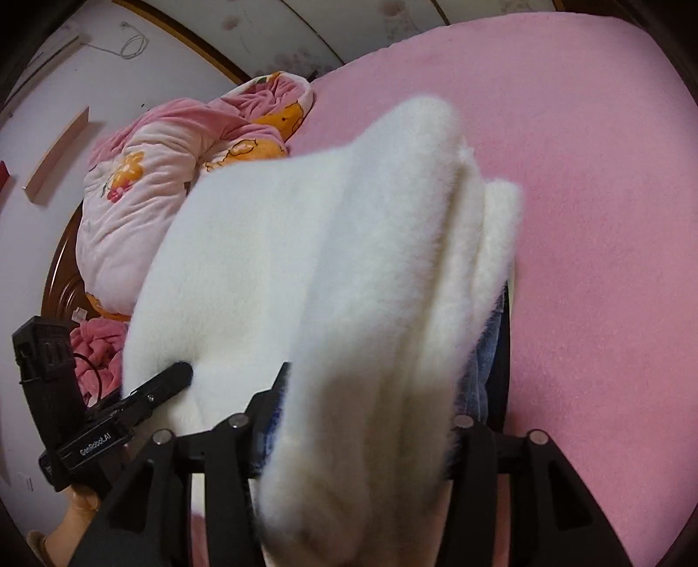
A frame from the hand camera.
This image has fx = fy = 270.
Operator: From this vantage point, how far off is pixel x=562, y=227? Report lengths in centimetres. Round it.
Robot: roughly 16 centimetres
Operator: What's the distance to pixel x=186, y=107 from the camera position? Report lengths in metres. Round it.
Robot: roughly 0.40 metres
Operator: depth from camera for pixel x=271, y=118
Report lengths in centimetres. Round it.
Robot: roughly 59 centimetres
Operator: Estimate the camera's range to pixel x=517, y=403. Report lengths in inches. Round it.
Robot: roughly 5 inches
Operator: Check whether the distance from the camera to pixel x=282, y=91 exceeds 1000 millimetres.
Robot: no
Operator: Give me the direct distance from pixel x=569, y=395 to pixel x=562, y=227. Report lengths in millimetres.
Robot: roughly 127 millimetres
